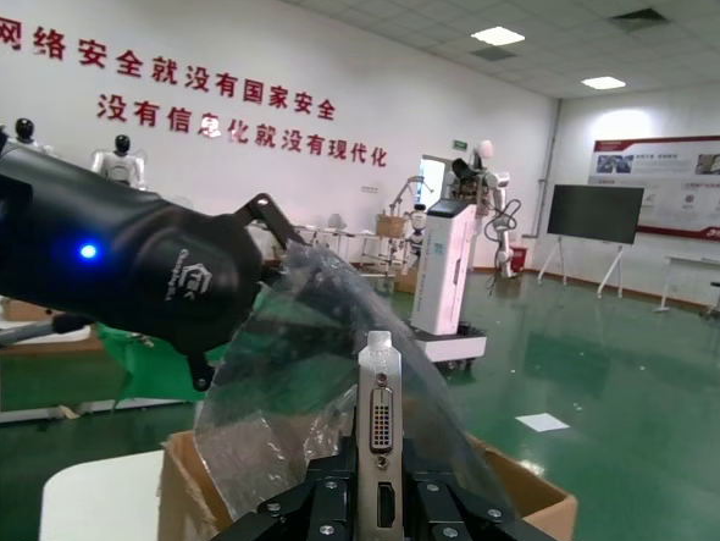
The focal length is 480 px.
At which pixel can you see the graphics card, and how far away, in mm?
(380, 435), 134 mm

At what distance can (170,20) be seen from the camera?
4.78 metres

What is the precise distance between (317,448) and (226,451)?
4.0 cm

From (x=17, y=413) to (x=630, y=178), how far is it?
708.9cm

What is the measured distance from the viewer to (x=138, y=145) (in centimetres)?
487.5

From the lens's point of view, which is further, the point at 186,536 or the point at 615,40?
the point at 615,40

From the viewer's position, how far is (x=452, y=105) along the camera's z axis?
6.63 m

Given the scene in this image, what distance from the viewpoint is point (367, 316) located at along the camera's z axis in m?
0.18

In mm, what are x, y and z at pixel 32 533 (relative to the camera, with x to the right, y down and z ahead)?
(-1029, 824, 1457)

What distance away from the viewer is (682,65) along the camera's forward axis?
5.63m

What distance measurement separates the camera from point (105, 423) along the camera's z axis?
2.14 metres

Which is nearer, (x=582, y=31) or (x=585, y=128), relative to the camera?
(x=582, y=31)

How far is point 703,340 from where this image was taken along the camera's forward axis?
4827 millimetres

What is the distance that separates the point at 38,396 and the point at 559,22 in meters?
5.54

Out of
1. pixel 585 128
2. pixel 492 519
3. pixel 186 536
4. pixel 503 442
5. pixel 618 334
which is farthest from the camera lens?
pixel 585 128

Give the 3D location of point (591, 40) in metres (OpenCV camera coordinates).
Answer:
(2.550, -2.531, 5.295)

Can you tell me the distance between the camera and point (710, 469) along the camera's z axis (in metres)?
2.36

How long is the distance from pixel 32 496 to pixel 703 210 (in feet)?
23.22
